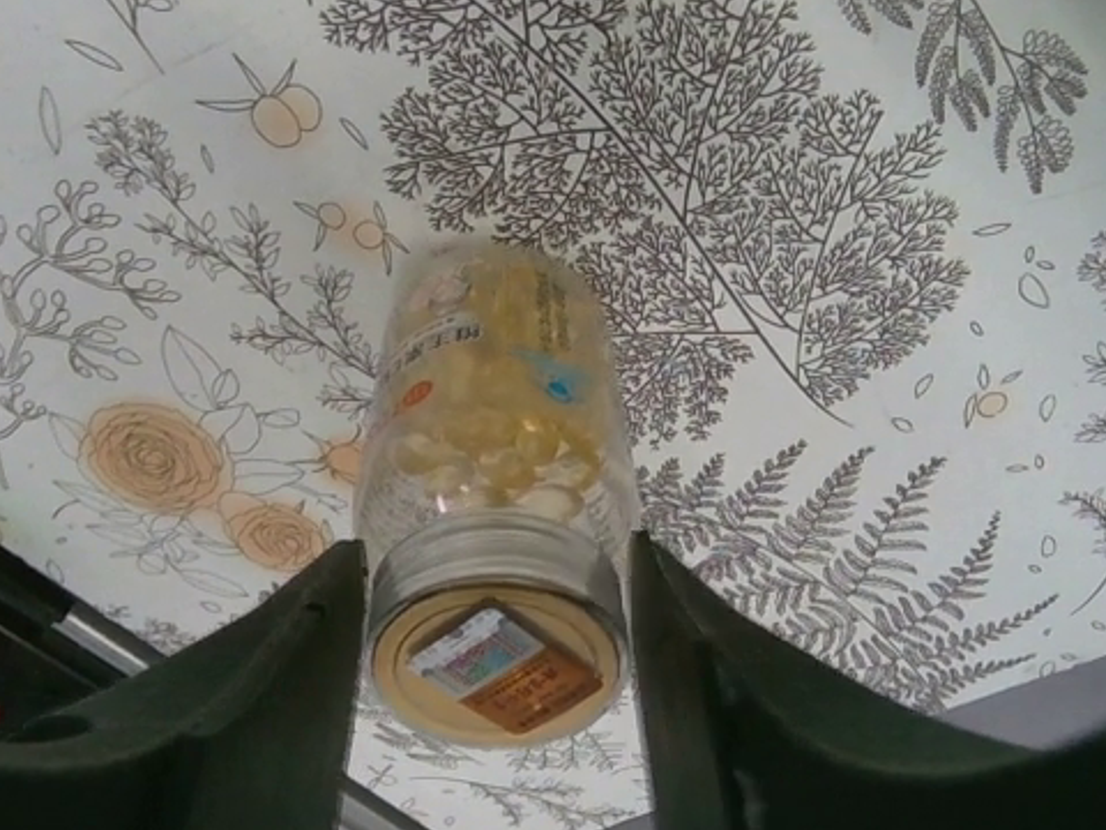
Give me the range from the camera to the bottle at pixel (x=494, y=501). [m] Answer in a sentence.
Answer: Looking through the camera, the bottle at pixel (x=494, y=501) is about 0.139 m away.
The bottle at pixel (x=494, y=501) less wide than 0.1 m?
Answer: Yes
